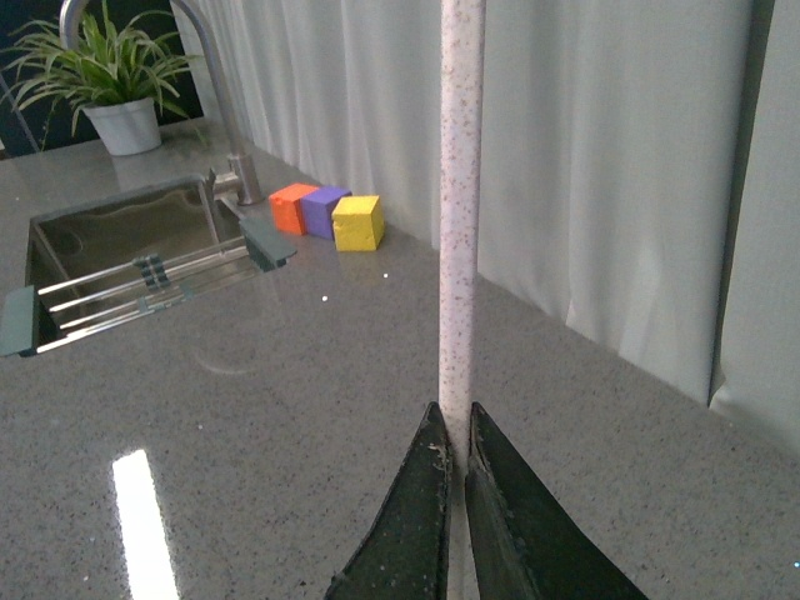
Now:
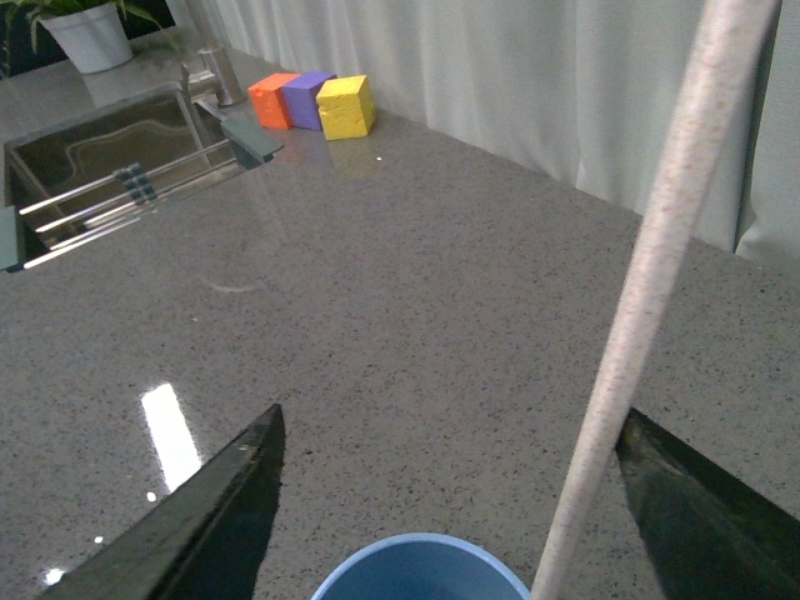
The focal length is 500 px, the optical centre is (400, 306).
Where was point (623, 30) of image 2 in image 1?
[610, 203]
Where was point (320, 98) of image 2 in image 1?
[335, 214]
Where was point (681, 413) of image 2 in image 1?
[658, 572]
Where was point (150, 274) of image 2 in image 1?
[160, 373]
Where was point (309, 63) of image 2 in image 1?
[326, 174]
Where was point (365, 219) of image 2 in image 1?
[369, 337]
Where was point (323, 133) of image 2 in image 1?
[334, 243]
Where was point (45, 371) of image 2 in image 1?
[48, 469]
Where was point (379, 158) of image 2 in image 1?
[385, 274]
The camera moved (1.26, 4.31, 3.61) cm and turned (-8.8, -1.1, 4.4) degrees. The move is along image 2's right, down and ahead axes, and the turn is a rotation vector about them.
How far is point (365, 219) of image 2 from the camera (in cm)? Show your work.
In image 1: (369, 337)
Lens distortion: small
Without the rotation = (369, 337) rotated by (8.8, 1.1, -4.4) degrees = (378, 262)
Shift in y = 262 − 219 = 43 px
Pixels from centre = 262 − 306 = -44 px
Depth = (focal length × move down − pixels from centre × move ahead) / shift = (500 × 4.31 − (-44) × 3.61) / 43 = (2155 − (-158.84)) / 43 = 2313.84 / 43 = 53.8 cm
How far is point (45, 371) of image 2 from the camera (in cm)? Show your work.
In image 1: (48, 469)
Lens distortion: small
Without the rotation = (48, 469) rotated by (8.8, 1.1, -4.4) degrees = (86, 410)
Shift in x = 86 − 45 = 41 px
Pixels from centre = 86 − 400 = -314 px
Depth = (focal length × move right − pixels from centre × move ahead) / shift = (500 × 1.26 − (-314) × 3.61) / 41 = (630 − (-1133.54)) / 41 = 1763.54 / 41 = 43.0 cm
